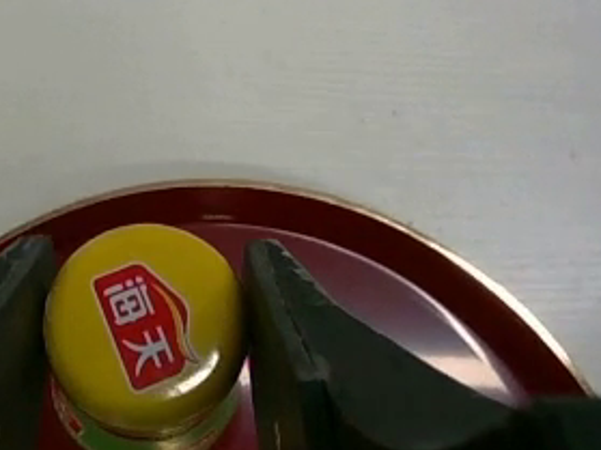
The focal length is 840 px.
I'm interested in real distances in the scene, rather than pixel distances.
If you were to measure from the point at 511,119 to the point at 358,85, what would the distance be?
0.216 ft

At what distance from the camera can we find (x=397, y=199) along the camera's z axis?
35.3 centimetres

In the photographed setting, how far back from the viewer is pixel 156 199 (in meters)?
0.31

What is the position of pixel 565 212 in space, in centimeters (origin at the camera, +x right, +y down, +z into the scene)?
(10.7, -0.6, 36.2)

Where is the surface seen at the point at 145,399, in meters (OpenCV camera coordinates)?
(-0.023, 0.026, 0.127)

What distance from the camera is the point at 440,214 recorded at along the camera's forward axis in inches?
13.93

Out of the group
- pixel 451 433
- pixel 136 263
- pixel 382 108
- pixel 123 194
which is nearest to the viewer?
pixel 451 433

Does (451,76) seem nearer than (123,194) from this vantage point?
No

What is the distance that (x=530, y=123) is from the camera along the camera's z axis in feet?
1.22

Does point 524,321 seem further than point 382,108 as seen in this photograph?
No

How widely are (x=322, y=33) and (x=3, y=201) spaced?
0.15 meters

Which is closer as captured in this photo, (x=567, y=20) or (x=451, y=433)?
(x=451, y=433)

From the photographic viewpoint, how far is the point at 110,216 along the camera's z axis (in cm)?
31.3

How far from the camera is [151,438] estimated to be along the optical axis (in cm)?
13.4

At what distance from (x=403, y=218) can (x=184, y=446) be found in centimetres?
22.1

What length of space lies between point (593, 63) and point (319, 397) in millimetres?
339

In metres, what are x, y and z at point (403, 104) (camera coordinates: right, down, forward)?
(0.043, -0.052, 0.364)

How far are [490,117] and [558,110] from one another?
0.100 ft

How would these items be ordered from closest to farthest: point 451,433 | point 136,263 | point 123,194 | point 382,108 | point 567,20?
point 451,433 → point 136,263 → point 123,194 → point 382,108 → point 567,20

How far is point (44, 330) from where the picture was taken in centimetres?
13.0

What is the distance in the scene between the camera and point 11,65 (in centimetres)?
34.2

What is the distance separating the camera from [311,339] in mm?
97

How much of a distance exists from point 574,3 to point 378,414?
35.5cm
